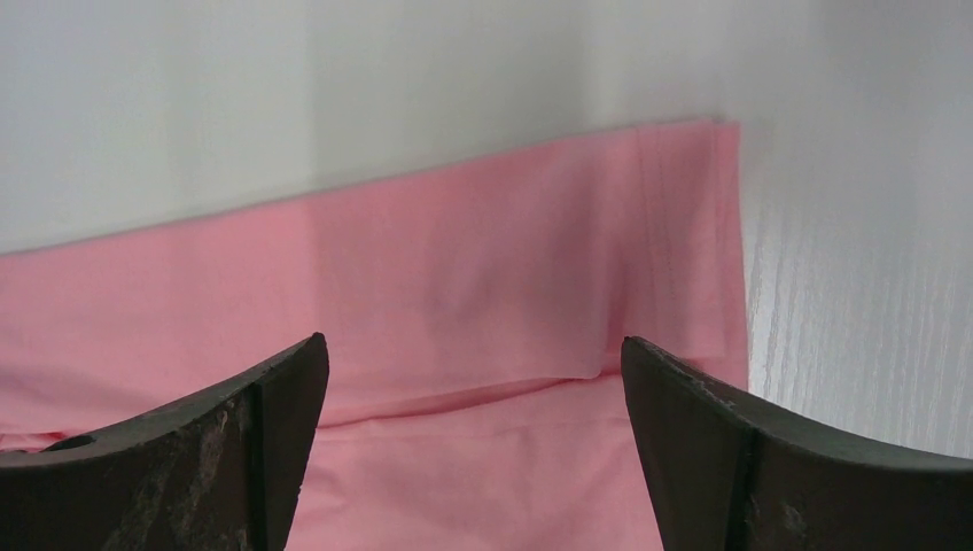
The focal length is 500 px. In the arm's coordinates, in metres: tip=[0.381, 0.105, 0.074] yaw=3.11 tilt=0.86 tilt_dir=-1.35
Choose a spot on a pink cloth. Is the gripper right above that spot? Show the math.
Pink cloth: at (459, 264)
Going straight down, the gripper lands at: (513, 322)
Gap right in the image ≈ -0.023 m
Gap up in the image ≈ 0.024 m
Image right, in the arm's axes = (cos(yaw), sin(yaw)) = (cos(3.11), sin(3.11)) = (-1.000, 0.032)
Image up, in the arm's axes = (-sin(yaw), cos(yaw)) = (-0.032, -1.000)
Move = gap right · image right + gap up · image up = -0.023 · (-1.000, 0.032) + 0.024 · (-0.032, -1.000) = (0.022, -0.025) m
Goal = tip + move = (0.381, 0.105) + (0.022, -0.025) = (0.403, 0.080) m
Distance to move = √(0.022² + (-0.025)²) = 0.033 m
Lined up (within 0.02 m)? 0.033 ≥ 0.02, so no
